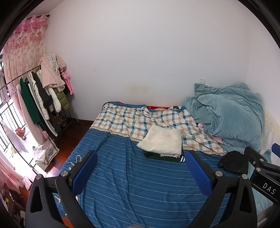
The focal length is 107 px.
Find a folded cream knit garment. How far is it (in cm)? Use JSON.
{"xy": [162, 143], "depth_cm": 80.2}
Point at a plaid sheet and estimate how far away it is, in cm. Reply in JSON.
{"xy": [133, 121], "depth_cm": 115.9}
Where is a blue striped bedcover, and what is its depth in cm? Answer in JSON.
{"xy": [133, 184], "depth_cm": 62.9}
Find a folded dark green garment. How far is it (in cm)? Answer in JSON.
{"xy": [166, 158], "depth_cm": 77.7}
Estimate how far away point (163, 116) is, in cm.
120.0
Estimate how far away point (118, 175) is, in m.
0.674
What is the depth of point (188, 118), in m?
1.065
